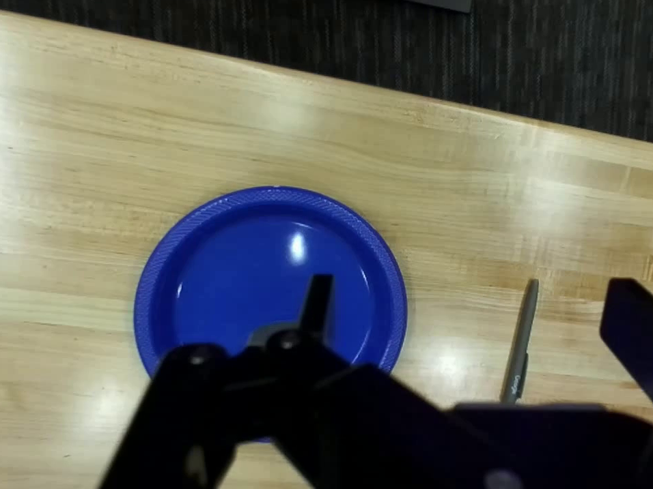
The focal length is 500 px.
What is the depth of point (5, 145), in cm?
38.6
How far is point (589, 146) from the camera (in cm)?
46.1
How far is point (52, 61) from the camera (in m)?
0.381
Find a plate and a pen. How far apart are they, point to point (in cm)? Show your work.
Plate: at (236, 271), depth ~ 42.8 cm
Pen: at (521, 343), depth ~ 47.6 cm
Difference in the image plane ~ 26.7 cm
Depth difference = 47.6 - 42.8 = 4.8 cm
Straight-line distance = sqrt(difference in the image plane**2 + depth difference**2) = sqrt(26.7**2 + 4.8**2) = 27.1 cm
